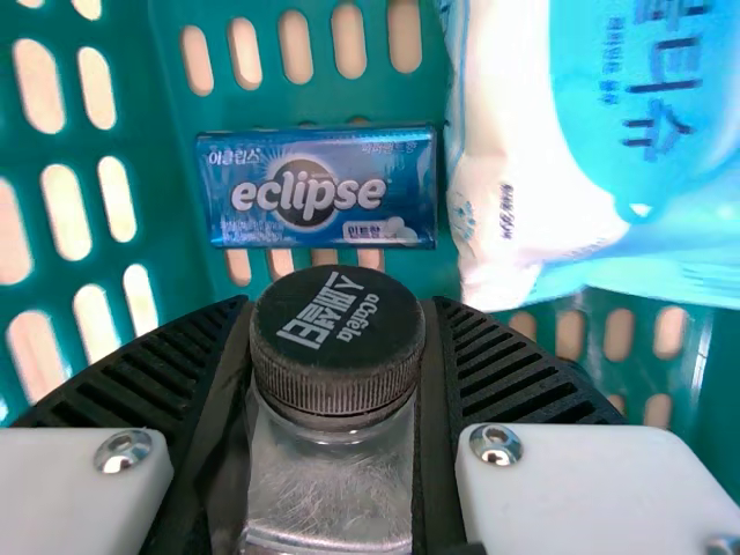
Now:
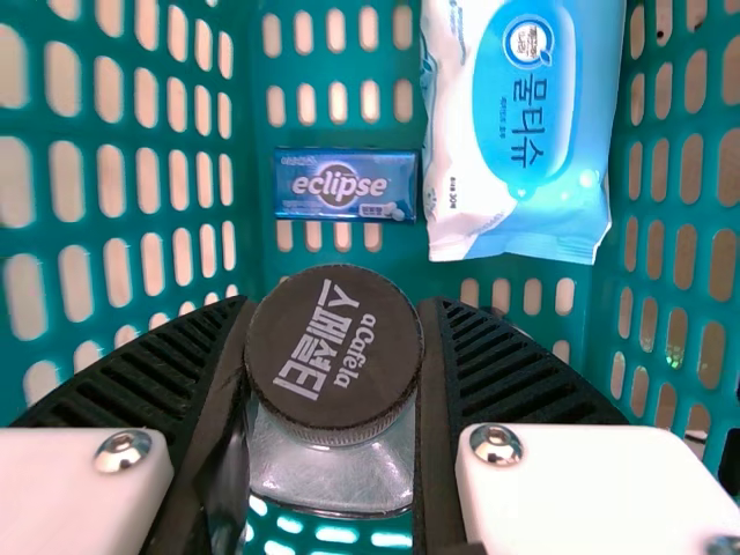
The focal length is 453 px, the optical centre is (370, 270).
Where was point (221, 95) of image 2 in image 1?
[83, 52]
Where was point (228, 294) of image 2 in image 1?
hidden
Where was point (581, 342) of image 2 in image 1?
[692, 401]
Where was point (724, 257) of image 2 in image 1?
out of view
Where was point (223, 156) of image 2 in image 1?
[107, 160]
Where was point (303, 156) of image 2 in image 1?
[243, 148]
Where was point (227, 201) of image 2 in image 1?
[125, 236]
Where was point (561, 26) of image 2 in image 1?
out of view
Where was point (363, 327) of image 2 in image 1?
moved
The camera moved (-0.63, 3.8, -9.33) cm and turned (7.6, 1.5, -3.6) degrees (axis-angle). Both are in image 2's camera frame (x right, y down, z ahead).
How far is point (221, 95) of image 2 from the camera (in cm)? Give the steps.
Same point in image 1: (83, 52)
Lens distortion: small
Without the rotation = (83, 52) rotated by (-7.6, -1.5, 3.6) degrees = (95, 102)
Shift in x = 95 - 221 = -126 px
Pixels from centre = 95 - 370 = -275 px
Depth = (focal length * move right - pixels from centre * move ahead) / shift = (453 * (-0.63) - (-275) * (-9.33)) / (-126) = (-285.39 - 2565.75) / (-126) = -2851.14 / (-126) = 22.6 cm
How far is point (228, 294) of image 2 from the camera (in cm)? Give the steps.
Same point in image 1: hidden, so can't triangulate
Estimated depth: about 23.8 cm
